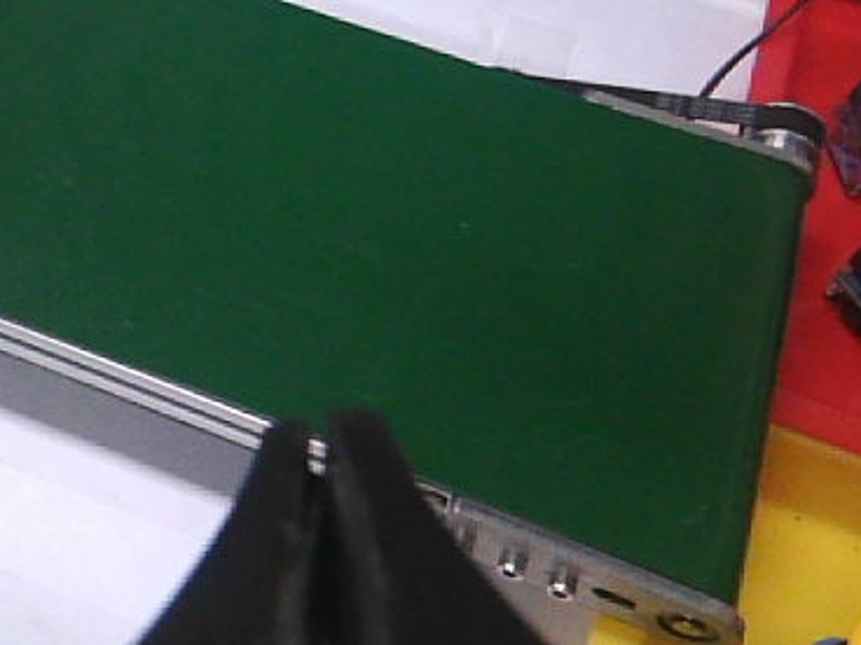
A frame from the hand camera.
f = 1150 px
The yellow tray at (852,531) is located 31.9 centimetres from the end effector's fingertips.
